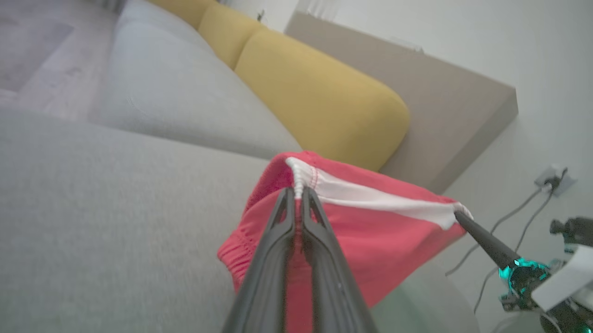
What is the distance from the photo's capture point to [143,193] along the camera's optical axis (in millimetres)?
229

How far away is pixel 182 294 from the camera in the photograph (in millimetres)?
174

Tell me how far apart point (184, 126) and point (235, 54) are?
1256mm

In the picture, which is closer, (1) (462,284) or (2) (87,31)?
(1) (462,284)

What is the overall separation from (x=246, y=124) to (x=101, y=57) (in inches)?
55.46

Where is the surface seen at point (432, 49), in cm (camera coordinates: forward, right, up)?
(116.0, 71.0, 66.9)

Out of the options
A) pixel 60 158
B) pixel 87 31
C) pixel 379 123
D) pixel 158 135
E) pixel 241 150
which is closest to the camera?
pixel 60 158

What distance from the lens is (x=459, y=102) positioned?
2.641ft

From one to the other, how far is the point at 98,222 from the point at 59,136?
13.7 centimetres

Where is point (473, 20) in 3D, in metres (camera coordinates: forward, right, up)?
(1.034, 0.849, 0.752)

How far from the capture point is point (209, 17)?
206.8cm

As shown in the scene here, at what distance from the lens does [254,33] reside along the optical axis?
1424 mm

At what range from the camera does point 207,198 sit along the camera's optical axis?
0.901 ft

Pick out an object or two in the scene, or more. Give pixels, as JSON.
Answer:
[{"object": "white band", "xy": [298, 178]}]

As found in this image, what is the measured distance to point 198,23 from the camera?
7.256 feet

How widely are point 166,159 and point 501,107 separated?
98.6cm

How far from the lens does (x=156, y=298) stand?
162 mm

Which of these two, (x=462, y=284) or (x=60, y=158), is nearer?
(x=60, y=158)
